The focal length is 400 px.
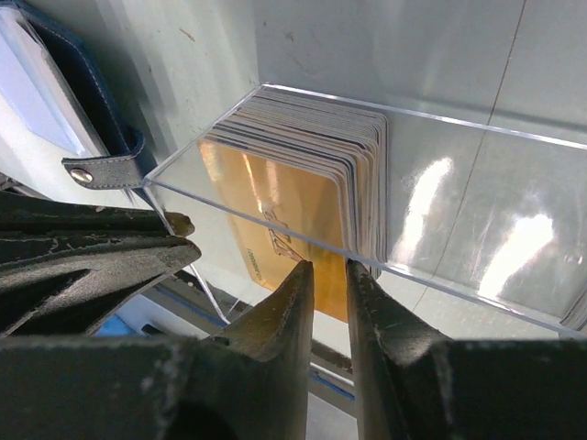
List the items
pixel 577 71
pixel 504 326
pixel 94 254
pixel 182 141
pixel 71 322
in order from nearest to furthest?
pixel 577 71 < pixel 94 254 < pixel 71 322 < pixel 504 326 < pixel 182 141

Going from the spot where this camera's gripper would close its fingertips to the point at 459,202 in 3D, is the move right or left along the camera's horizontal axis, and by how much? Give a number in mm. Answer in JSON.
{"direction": "right", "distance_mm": 48}

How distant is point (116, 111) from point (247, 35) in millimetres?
80

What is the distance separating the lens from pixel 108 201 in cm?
35.1

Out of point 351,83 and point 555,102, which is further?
point 351,83

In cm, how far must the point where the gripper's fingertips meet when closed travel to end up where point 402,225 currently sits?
4.3

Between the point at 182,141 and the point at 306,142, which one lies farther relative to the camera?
the point at 182,141

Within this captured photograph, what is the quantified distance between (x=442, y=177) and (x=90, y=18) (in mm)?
171

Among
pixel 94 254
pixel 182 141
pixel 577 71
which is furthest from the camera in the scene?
pixel 182 141

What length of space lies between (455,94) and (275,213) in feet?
0.226

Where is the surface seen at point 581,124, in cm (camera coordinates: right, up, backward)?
(7.9, 2.7, -10.1)

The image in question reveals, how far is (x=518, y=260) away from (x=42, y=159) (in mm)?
381

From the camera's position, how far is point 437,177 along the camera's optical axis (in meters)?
0.141

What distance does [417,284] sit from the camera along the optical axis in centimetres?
19.6

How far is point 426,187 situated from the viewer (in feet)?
0.483

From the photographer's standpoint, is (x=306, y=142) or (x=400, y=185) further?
(x=400, y=185)

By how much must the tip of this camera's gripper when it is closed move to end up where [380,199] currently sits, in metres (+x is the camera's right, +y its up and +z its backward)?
(0.020, 0.026, -0.001)

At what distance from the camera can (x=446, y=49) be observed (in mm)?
108

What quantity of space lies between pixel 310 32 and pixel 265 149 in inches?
1.66

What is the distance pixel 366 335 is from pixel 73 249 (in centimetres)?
9.0

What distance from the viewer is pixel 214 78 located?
16.9 centimetres

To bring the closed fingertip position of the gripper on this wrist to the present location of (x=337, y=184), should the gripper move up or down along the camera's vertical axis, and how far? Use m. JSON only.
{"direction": "up", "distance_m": 0.028}

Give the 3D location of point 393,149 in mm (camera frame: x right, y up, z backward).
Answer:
(37, 26, -143)

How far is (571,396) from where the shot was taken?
0.029 metres

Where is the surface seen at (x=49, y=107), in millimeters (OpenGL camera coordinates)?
(-144, 67, -247)

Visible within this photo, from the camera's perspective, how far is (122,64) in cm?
19.8

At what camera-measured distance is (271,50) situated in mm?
143
